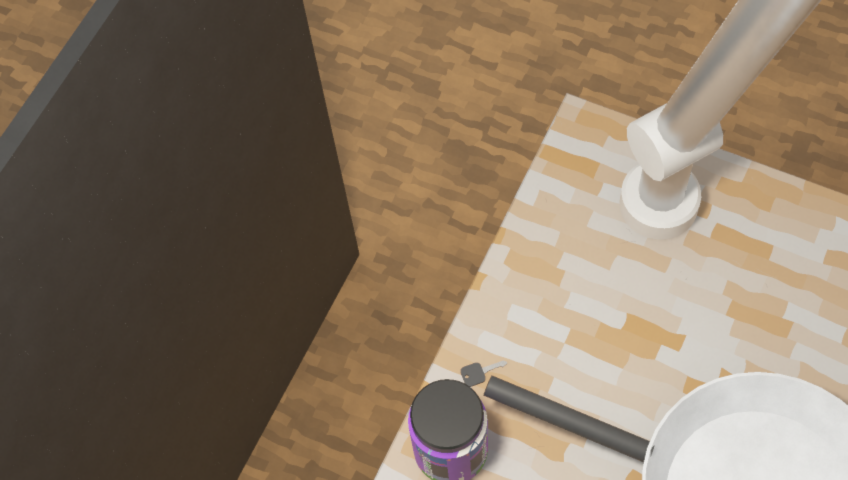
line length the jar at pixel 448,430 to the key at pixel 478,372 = 0.15 m
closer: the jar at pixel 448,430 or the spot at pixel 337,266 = the jar at pixel 448,430
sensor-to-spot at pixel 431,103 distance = 2.39 m
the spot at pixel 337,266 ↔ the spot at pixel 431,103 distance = 0.40 m
